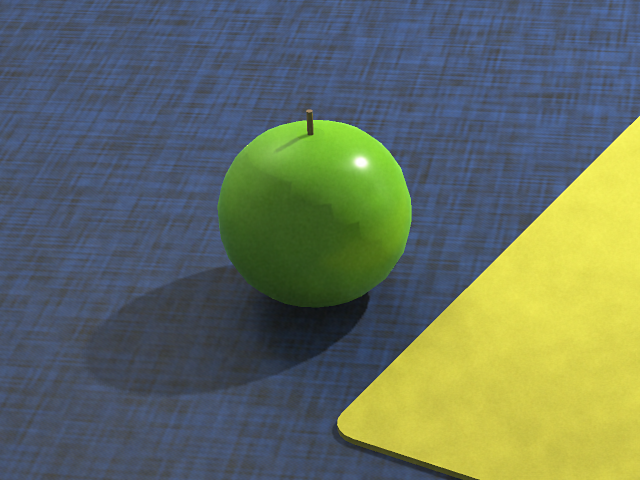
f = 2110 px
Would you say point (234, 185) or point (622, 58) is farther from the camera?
point (622, 58)
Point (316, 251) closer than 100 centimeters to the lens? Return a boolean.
true
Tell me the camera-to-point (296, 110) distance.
99.9 centimeters
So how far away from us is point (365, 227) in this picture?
81.0 centimeters
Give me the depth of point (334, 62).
104.2 centimeters
